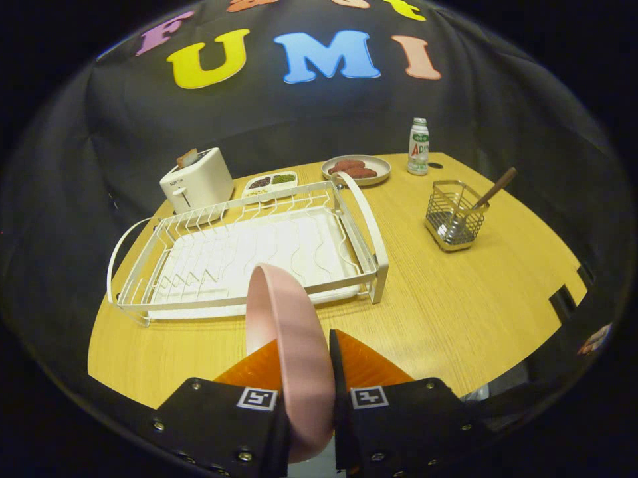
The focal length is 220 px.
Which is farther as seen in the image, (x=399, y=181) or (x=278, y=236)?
(x=399, y=181)

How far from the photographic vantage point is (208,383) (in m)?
0.06

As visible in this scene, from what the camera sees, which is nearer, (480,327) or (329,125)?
(480,327)

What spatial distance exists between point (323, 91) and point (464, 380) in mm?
928

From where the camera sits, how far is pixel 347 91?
618mm

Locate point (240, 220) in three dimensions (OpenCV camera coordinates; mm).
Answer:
(-186, -53, 495)

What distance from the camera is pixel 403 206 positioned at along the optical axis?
0.46 m

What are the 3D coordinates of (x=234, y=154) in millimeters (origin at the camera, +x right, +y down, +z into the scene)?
(-318, -371, 725)

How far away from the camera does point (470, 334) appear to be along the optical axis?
19.8 cm

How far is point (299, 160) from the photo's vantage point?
0.79 meters

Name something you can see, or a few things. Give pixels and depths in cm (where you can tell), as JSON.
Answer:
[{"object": "spoon", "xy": [487, 196], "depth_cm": 27.4}, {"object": "white toaster", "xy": [197, 180], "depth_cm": 43.2}, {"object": "white wire dish rack", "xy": [244, 255]}, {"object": "small bottle", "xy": [418, 146], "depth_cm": 52.3}, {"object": "small wire basket", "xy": [454, 216]}, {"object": "pink plate", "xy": [284, 332]}]

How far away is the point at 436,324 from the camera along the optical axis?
0.23 m

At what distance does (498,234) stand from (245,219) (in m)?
0.57

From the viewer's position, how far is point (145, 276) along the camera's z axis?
0.38 m

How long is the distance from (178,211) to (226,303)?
375mm

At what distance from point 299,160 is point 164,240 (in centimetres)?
57.7

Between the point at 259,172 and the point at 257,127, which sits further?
the point at 259,172

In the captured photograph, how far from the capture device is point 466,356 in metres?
0.18
